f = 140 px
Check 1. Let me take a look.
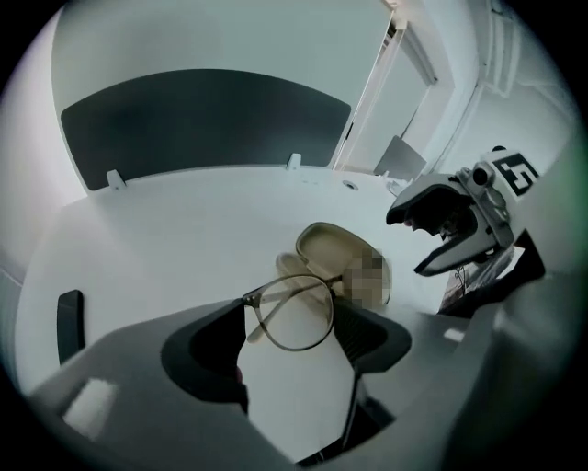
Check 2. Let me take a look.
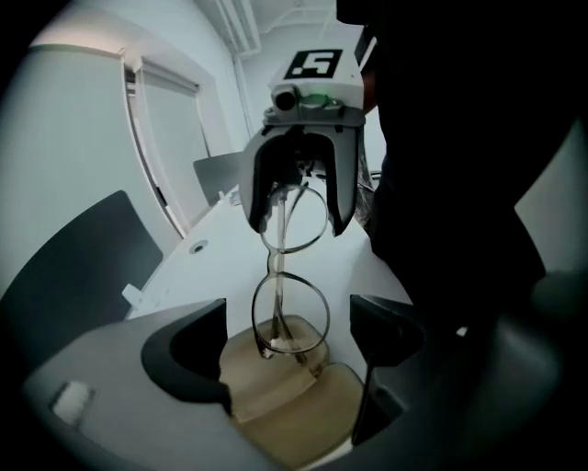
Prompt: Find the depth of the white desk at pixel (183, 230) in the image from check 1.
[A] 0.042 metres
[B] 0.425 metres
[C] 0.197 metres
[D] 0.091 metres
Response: [C]

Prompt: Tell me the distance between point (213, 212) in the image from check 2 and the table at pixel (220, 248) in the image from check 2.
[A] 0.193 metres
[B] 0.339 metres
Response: [B]

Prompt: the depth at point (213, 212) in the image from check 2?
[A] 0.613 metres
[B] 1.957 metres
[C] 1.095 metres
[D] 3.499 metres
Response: [A]

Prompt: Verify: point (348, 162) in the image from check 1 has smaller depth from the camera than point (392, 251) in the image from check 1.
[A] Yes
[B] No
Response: [B]

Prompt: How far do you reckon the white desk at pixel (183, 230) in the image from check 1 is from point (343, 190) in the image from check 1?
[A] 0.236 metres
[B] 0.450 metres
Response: [B]

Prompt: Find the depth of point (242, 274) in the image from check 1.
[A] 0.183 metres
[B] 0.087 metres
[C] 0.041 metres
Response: [A]

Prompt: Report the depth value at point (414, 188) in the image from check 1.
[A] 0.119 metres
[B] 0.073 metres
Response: [A]

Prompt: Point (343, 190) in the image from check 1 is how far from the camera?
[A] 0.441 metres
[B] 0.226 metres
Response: [A]

